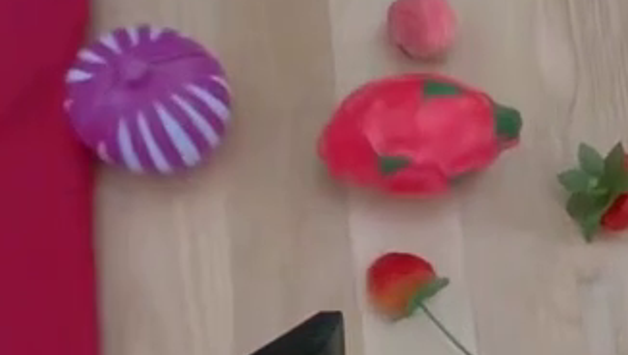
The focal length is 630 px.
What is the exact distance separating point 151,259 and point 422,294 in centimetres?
10.4

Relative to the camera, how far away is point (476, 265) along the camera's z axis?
0.25 meters

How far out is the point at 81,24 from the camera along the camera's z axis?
0.27 m

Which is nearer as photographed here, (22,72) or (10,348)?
(10,348)

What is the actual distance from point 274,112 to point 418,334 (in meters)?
0.11

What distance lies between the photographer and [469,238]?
0.835 feet

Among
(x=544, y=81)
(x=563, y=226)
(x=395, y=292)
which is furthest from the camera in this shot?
(x=544, y=81)

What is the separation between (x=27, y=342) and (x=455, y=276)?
158 mm

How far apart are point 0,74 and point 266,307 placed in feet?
0.44

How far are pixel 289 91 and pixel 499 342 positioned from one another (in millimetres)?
136

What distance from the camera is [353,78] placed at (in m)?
0.28

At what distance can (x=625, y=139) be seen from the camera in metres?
0.27

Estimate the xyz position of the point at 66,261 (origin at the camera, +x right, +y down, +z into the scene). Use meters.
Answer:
(-0.087, 0.031, 0.243)

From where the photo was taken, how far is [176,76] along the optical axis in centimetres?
23.1

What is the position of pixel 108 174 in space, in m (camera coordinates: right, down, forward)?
(-0.077, 0.000, 0.260)

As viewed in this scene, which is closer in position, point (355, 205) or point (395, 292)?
point (395, 292)

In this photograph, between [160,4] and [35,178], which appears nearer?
[35,178]

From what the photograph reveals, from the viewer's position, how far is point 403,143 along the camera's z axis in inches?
8.82

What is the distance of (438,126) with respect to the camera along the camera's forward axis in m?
0.22

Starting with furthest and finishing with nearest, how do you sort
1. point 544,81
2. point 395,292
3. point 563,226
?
point 544,81
point 563,226
point 395,292

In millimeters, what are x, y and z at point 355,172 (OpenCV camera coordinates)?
(16, -2, 233)

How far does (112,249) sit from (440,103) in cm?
13.5

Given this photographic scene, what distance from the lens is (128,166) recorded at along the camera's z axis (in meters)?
0.24
